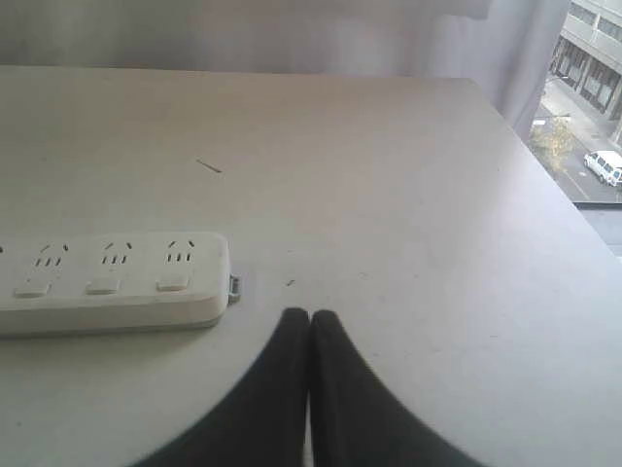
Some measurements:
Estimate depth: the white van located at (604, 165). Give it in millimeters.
1954

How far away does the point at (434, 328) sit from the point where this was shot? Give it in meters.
0.309

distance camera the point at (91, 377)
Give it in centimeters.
28.0

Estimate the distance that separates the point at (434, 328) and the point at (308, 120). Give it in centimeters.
32.2

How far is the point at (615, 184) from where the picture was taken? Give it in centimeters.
186.1

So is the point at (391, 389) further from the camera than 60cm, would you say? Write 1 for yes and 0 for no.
0

